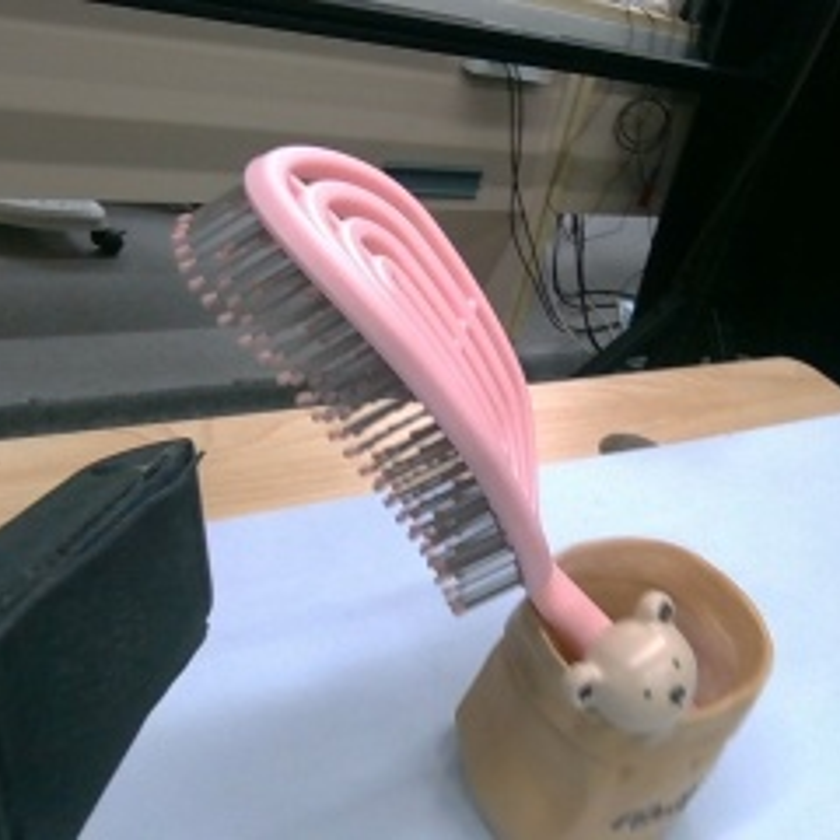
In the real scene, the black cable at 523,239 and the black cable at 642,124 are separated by 0.345 m, point to point.
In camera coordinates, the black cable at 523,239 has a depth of 1.662 m.
